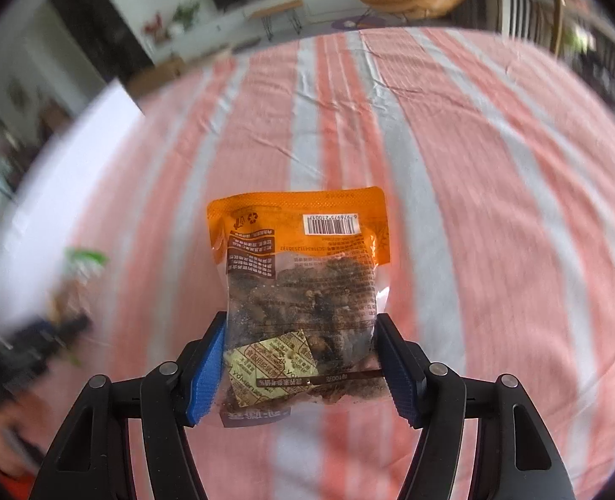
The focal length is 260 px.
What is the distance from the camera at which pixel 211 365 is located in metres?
0.084

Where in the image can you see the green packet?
(81, 261)

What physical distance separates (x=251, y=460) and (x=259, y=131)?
0.287 meters

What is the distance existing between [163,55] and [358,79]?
119.84 inches

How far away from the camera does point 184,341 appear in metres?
0.168

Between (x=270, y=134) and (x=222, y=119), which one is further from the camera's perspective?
(x=222, y=119)

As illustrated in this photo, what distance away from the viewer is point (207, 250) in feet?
0.653

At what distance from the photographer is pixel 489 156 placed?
16.5 cm

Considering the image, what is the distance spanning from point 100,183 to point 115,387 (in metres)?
0.430

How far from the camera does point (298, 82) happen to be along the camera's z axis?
0.282 meters

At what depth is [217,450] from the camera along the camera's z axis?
0.413ft

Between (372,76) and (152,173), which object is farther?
(152,173)

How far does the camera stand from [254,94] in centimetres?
29.7

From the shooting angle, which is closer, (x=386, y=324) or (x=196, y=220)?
(x=386, y=324)

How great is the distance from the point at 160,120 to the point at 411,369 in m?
0.494

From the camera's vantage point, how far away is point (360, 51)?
0.291 metres

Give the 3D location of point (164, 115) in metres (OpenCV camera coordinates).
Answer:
(-0.257, -0.244, 0.372)

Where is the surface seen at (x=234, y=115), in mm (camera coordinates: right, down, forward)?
(-90, -167, 284)
